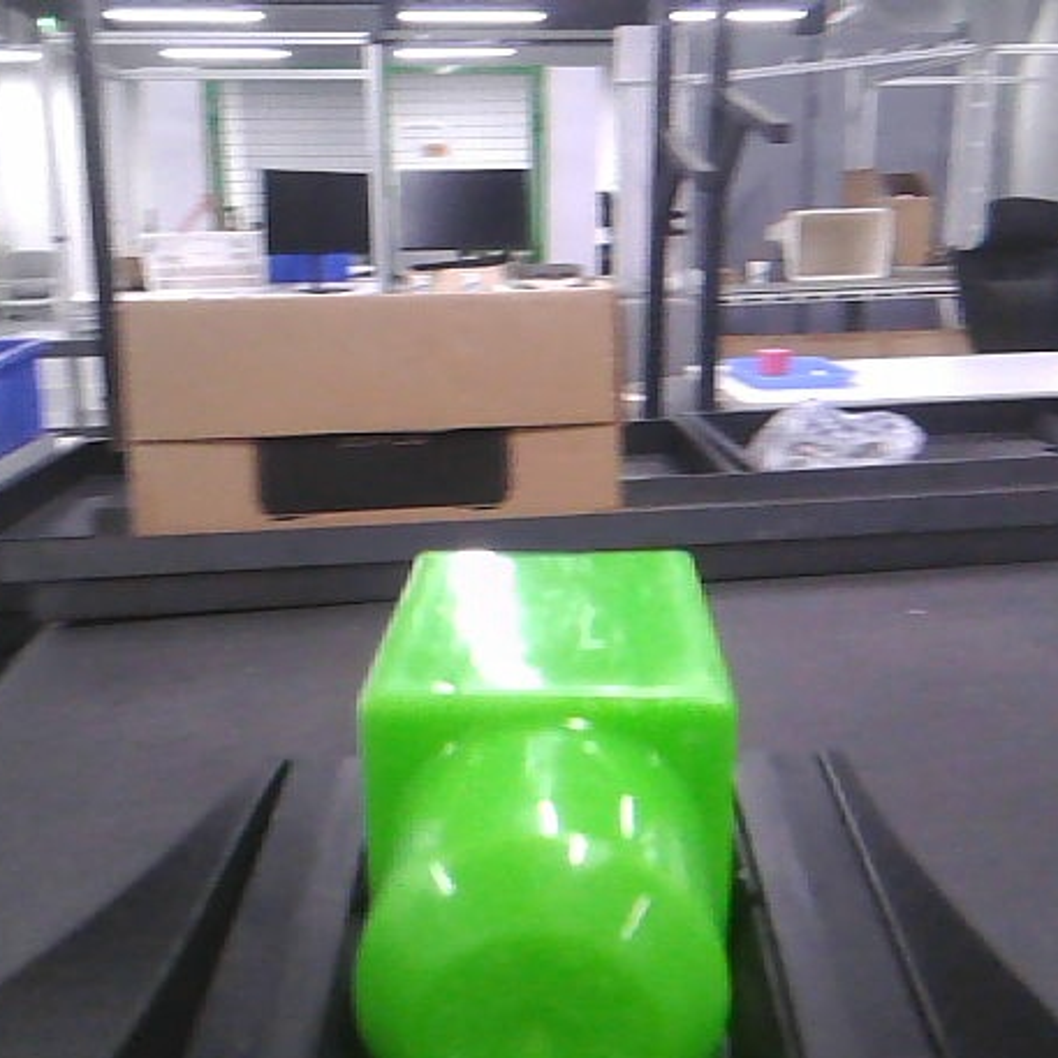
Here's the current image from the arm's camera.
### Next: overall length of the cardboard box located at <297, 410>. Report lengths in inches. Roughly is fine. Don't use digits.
Seventeen inches.

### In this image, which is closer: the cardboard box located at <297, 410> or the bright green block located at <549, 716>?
The bright green block.

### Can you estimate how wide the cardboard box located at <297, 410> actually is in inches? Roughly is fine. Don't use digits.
Eight inches.

